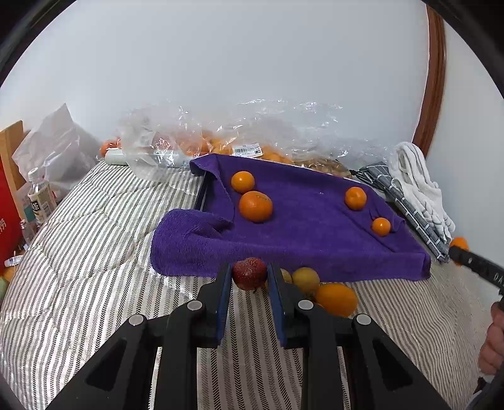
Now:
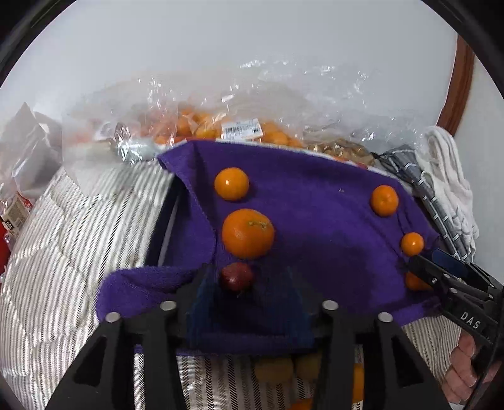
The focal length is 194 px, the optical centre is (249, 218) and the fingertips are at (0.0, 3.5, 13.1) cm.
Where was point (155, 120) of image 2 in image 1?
[185, 139]
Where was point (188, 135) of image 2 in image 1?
[209, 151]
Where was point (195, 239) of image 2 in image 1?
[219, 208]
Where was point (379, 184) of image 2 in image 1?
[351, 186]
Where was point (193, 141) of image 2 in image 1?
[215, 154]
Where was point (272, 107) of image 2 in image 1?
[269, 134]
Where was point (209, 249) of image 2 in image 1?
[230, 215]
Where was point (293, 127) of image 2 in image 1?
[284, 150]
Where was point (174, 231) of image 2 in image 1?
[205, 203]
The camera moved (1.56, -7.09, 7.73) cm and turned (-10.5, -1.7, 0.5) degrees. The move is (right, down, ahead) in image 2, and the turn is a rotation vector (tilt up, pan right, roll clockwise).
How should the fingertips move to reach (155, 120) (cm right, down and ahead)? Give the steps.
Match in image 1: (185, 139)
Lens distortion: too large to triangulate
Depth by eye ≈ 21.2 cm
Right of the camera ≈ -12.4 cm
Down from the camera ≈ -13.0 cm
From the fingertips = (right, down, depth) - fingertips = (-12.4, -13.0, 21.2) - (0.0, 3.5, 13.1) = (-12.4, -16.5, 8.1) cm
If I closed now, would that point be between the fingertips? no
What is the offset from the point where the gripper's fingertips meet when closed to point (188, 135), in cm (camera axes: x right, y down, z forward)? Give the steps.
Match in image 1: (209, 151)
Lens distortion: too large to triangulate
Depth by eye ≈ 25.8 cm
Right of the camera ≈ -8.9 cm
Down from the camera ≈ -12.3 cm
From the fingertips = (right, down, depth) - fingertips = (-8.9, -12.3, 25.8) - (0.0, 3.5, 13.1) = (-8.9, -15.8, 12.7) cm
If I closed now, would that point be between the fingertips? no
